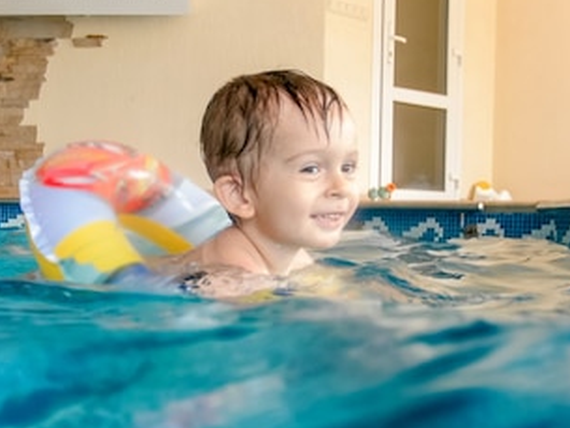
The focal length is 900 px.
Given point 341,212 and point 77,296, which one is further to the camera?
point 341,212

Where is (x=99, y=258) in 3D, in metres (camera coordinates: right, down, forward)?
(-0.42, 0.10, 2.05)

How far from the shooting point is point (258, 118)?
2.00m

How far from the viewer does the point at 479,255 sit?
12.2ft

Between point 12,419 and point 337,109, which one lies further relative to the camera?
point 337,109

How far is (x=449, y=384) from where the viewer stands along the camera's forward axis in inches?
31.9

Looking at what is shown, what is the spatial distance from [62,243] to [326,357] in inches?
49.7

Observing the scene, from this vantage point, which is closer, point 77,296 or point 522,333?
point 522,333

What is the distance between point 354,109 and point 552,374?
6.15 meters

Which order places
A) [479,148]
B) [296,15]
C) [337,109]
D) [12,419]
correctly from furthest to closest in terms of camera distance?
[479,148], [296,15], [337,109], [12,419]

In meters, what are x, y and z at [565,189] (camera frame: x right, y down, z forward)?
(2.46, -0.21, 8.07)

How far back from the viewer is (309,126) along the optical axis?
1.97 meters

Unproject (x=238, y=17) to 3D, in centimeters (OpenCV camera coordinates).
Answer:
(-34, -144, 666)

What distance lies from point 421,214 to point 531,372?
15.2 feet

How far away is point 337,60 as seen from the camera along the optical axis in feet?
22.1

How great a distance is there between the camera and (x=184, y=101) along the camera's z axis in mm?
6667

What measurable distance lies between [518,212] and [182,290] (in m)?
3.70

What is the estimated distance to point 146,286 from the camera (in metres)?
1.90

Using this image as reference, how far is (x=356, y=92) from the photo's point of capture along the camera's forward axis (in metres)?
6.87

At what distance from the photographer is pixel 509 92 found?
837 cm

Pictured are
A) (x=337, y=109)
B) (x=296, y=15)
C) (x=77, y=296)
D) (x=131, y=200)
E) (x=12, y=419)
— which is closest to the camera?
(x=12, y=419)

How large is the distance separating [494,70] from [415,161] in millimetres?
1406

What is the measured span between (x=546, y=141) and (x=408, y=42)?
5.33 ft
